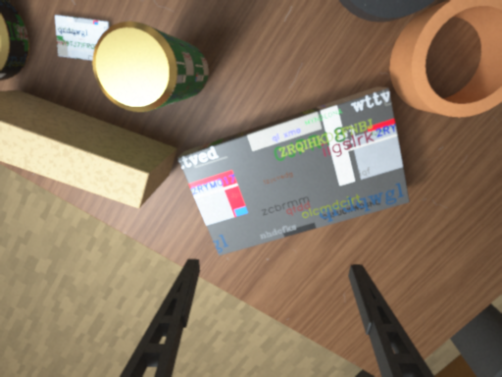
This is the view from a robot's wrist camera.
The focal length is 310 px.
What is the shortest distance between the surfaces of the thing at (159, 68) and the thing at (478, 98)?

about 18.0 centimetres

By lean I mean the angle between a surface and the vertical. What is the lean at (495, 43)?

about 0 degrees

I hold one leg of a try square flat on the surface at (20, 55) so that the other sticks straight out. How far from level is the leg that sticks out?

about 0 degrees

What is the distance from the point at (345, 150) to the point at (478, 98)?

about 12.1 centimetres

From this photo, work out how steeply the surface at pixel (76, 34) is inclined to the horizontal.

about 0 degrees

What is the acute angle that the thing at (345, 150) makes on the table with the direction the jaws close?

about 20 degrees

